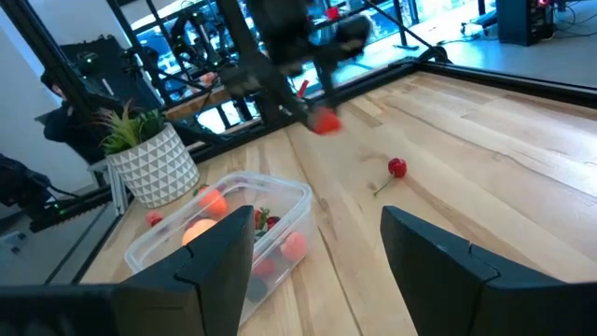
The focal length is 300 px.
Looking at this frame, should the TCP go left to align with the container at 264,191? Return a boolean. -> True
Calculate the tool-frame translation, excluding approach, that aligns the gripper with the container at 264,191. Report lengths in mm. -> 58 millimeters left; 128 millimeters down.
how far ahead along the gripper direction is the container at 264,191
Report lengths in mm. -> 301 millimeters.
